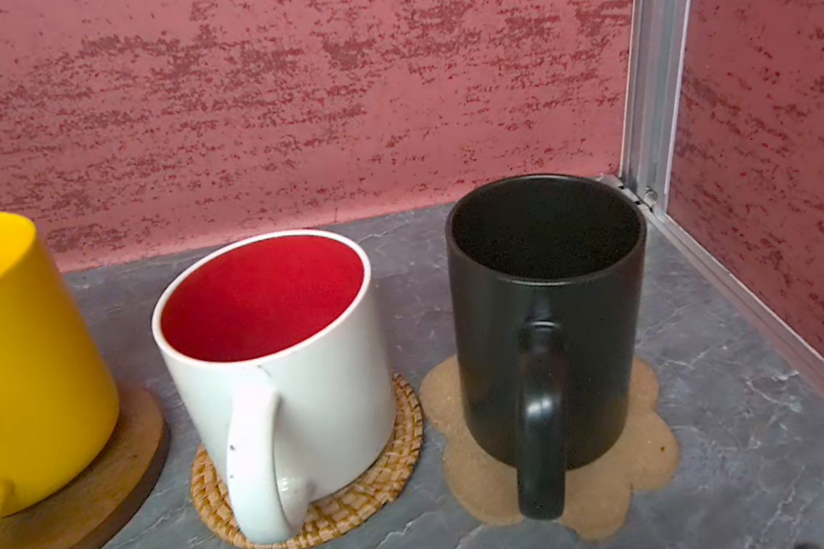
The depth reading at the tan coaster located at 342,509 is 9.6 inches.
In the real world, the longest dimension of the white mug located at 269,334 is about 4.3 inches.
